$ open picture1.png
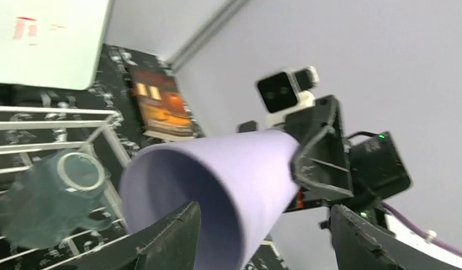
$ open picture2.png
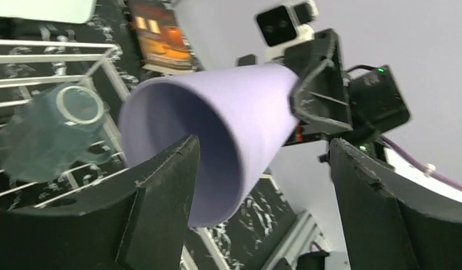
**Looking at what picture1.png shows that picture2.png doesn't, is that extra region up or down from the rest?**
up

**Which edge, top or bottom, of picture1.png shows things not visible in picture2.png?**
top

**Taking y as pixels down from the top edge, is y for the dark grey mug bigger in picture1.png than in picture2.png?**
yes

